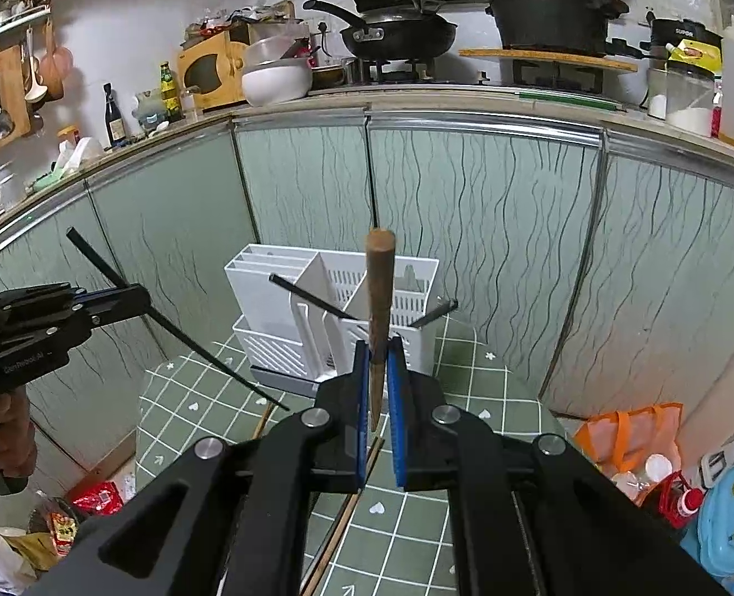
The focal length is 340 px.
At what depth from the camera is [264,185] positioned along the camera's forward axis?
2.917 feet

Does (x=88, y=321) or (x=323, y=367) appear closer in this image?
(x=88, y=321)

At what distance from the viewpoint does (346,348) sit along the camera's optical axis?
0.360m

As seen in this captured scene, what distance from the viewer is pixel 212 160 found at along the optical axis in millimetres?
820

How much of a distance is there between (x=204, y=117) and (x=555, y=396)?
1.218 meters

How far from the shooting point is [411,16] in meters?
0.609

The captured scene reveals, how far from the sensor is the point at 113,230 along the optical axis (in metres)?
0.637

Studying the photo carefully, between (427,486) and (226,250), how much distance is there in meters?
1.008

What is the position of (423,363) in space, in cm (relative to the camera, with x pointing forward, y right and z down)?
(34.4, 5.7, 6.8)

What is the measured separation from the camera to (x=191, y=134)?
2.414ft

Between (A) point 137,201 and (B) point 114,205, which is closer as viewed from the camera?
(B) point 114,205

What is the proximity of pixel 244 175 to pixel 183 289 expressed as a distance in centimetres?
37.5

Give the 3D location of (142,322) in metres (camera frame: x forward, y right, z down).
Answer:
(0.772, -0.601, 0.077)

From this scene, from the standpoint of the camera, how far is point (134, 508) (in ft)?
0.157

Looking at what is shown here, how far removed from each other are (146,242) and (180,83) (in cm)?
82.9

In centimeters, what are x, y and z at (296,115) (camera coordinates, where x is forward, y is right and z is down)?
(69.5, -16.6, -41.5)

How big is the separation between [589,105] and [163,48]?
1.475 metres

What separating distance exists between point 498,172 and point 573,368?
1.502ft

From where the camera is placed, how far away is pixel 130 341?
29.47 inches

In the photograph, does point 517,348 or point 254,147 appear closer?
point 517,348

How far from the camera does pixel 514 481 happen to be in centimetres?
6.7

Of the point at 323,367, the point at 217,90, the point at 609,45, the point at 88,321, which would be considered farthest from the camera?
the point at 217,90

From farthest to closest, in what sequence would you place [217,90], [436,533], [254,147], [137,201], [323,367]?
[217,90], [254,147], [137,201], [323,367], [436,533]
